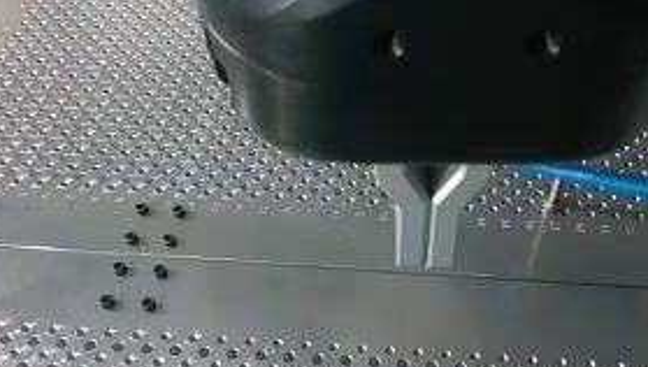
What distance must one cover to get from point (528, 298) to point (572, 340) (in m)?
0.044

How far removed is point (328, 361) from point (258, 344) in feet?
0.168

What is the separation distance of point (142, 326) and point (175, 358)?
0.039 m

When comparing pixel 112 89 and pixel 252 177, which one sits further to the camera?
pixel 112 89

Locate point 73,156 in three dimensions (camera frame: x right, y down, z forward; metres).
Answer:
(-0.218, -0.023, 0.636)

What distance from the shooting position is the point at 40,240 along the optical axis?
0.571m

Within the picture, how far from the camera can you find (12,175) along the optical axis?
0.621 meters

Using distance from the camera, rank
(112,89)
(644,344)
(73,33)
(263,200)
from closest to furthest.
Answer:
1. (644,344)
2. (263,200)
3. (112,89)
4. (73,33)

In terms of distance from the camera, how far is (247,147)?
0.638 m

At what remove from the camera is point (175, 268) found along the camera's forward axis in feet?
1.797

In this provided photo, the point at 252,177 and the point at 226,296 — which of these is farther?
the point at 252,177

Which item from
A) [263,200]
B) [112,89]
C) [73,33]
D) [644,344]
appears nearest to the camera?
[644,344]

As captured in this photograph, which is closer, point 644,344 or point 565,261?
point 644,344

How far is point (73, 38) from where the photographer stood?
2.473 ft

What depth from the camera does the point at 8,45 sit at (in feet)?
2.452

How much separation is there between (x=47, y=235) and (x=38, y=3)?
335 mm

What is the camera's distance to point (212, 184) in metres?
0.607

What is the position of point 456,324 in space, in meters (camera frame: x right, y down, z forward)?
(0.096, 0.102, 0.504)

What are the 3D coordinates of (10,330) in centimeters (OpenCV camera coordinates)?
(-22.2, 10.5, 51.5)

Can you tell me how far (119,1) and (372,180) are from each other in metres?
0.380

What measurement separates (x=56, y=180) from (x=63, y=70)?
15.0cm

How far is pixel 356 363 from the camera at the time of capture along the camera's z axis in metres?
0.485

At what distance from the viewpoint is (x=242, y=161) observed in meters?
0.626
